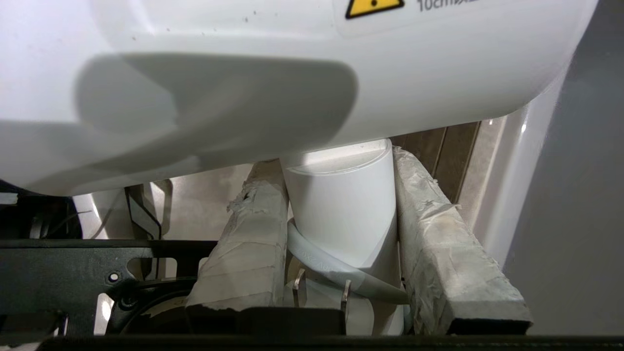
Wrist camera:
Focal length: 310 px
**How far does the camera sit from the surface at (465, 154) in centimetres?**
45.7 centimetres

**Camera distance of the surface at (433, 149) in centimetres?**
51.6 centimetres

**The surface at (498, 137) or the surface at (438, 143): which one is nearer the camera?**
the surface at (498, 137)

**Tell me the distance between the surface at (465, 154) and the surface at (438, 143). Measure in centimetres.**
5.7 centimetres

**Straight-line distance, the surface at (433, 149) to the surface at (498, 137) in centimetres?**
9.9 centimetres

